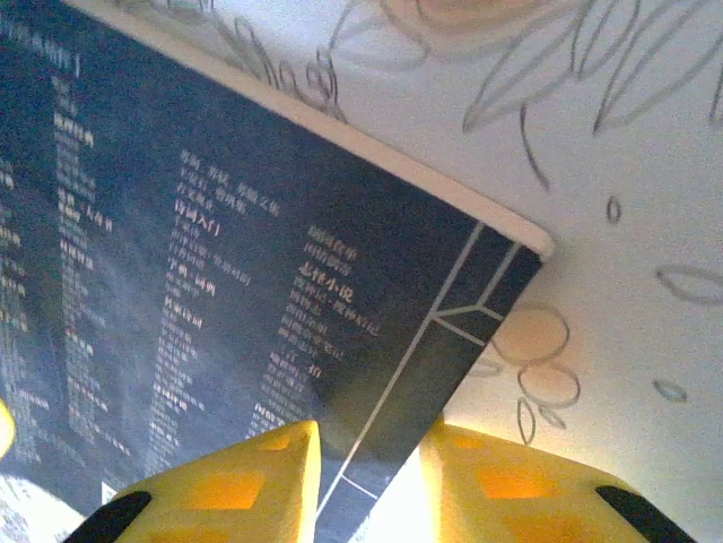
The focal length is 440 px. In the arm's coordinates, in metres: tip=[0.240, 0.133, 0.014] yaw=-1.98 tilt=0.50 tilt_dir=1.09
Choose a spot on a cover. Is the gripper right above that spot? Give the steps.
Cover: pixel (227, 283)
Going straight down, the gripper lands at: (370, 439)
Offset right in the image ≈ -0.027 m
Offset up in the image ≈ 0.033 m
Image right, in the arm's axes = (cos(yaw), sin(yaw)) = (cos(-1.98), sin(-1.98)) = (-0.398, -0.917)
Image up, in the arm's axes = (-sin(yaw), cos(yaw)) = (0.917, -0.398)
Move = offset right · image right + offset up · image up = -0.027 · (-0.398, -0.917) + 0.033 · (0.917, -0.398) = (0.041, 0.012) m
Target = tip + move = (0.240, 0.133) + (0.041, 0.012) = (0.281, 0.145) m
Length of the move = √(0.041² + 0.012²) = 0.043 m
Lined up (within 0.02 m)? 0.043 ≥ 0.02, so no
